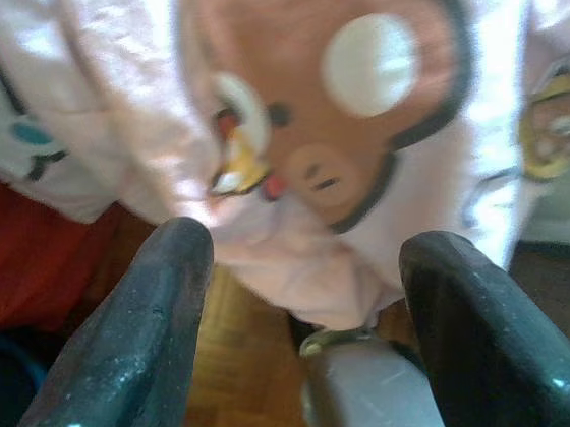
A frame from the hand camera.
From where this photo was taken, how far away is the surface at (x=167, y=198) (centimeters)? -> Its depth is about 26.3cm.
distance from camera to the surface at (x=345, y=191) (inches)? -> The camera is 9.1in from the surface at (x=345, y=191).
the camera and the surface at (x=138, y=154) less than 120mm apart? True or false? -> false
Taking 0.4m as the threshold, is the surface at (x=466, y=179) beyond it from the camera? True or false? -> false
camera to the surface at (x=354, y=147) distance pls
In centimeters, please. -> Maybe 20.6cm.
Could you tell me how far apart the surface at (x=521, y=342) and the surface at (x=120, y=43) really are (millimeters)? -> My estimate is 223mm.
